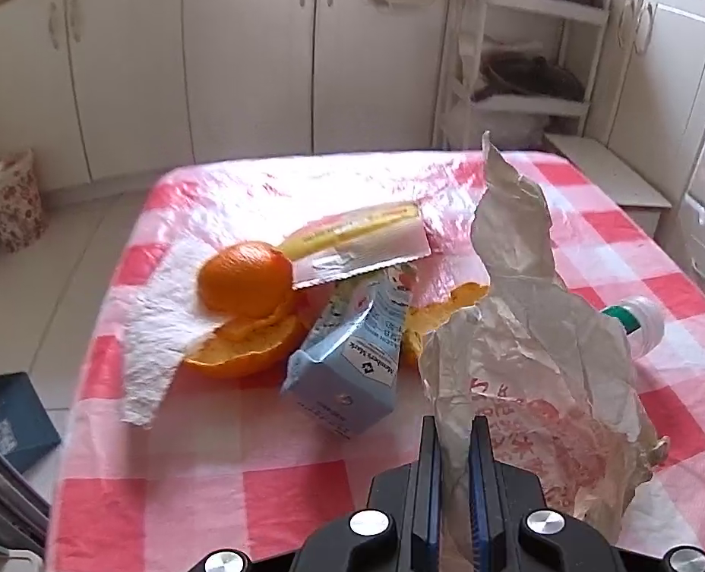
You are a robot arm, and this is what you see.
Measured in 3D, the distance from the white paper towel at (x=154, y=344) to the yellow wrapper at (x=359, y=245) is 13.2 cm.
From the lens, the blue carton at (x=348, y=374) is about 21.0 cm away.
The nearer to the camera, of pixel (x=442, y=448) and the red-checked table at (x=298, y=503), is pixel (x=442, y=448).
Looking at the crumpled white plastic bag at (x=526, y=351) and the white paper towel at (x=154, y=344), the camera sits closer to the crumpled white plastic bag.
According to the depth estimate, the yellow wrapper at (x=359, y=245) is 25.4 cm from the camera.
